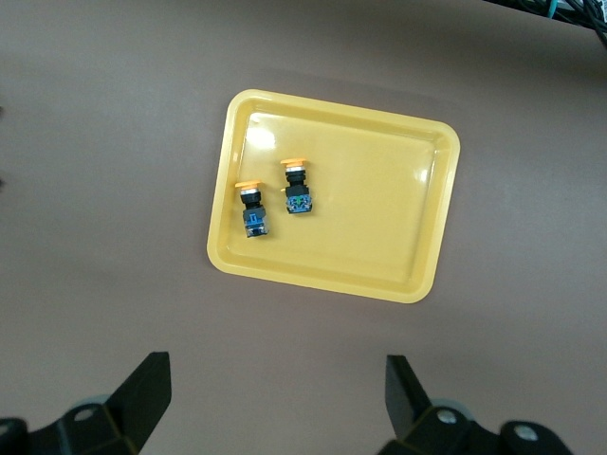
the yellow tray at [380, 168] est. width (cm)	33.6
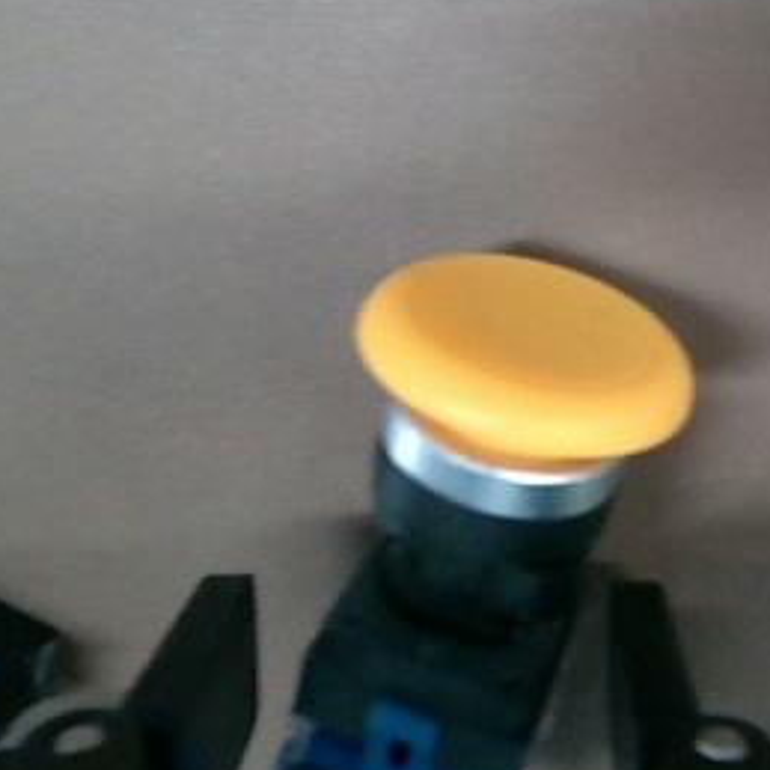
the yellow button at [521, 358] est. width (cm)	3.8
